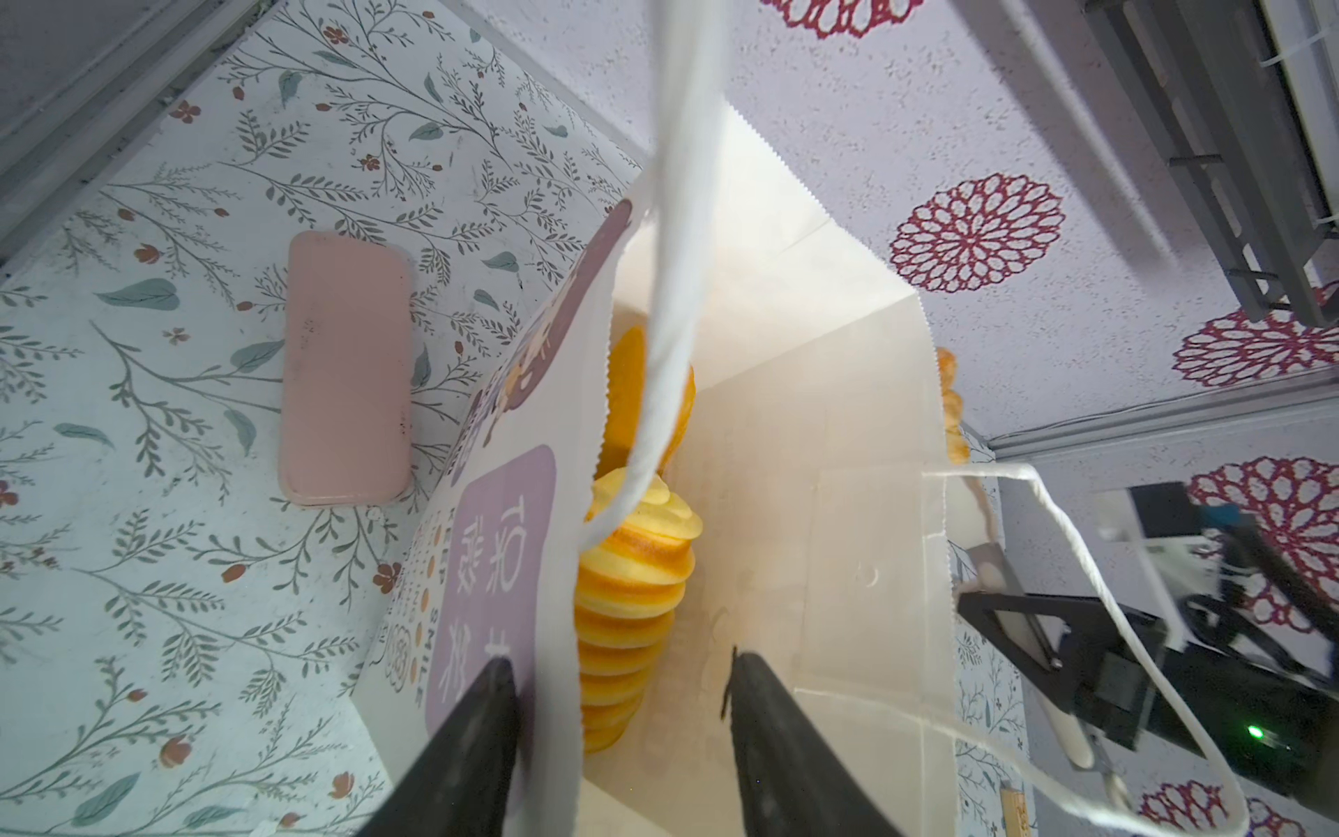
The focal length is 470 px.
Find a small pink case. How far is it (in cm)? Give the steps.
Position in the image: (351, 280)
Opposite edges: (343, 504), (352, 239)
Apparent size = sqrt((352 - 343)^2 + (504 - 239)^2) = 265 px
Physical size: about 16.2 cm
Depth = focal length * physical size / apparent size = 470 * 16.2 / 265 = 28.7 cm
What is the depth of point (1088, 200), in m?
0.503
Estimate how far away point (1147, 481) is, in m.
0.716
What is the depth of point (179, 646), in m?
0.244
